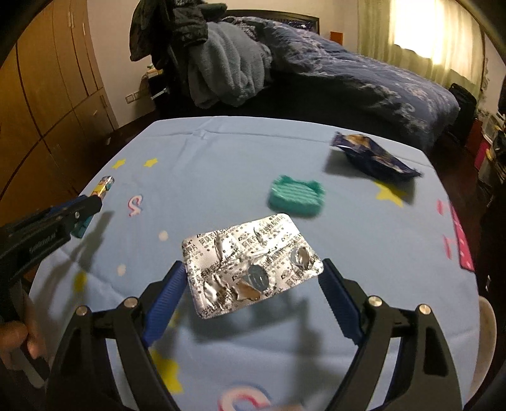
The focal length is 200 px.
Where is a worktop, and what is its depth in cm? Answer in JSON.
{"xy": [221, 152], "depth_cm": 25.6}
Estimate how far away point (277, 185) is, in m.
0.190
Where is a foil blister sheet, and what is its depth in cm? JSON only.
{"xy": [250, 269], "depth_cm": 11.2}
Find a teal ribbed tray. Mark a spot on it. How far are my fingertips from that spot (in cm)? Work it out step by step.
Where the fingertips would meet: at (255, 263), depth ≈ 12.9 cm
Teal ribbed tray: at (296, 196), depth ≈ 18.2 cm
Forward = object depth − fingertip depth = 18.2 − 12.9 = 5.3 cm
Right of the fingertips ≈ 4.0 cm
Down from the fingertips ≈ -5.0 cm
Straight-line distance = √(forward² + right² + down²) = √(5.3² + 4.0² + (-5.0)²) = 8.3 cm
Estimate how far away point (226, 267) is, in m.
0.114
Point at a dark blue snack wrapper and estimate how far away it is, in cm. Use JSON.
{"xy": [373, 155], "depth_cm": 19.9}
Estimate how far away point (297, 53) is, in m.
0.553
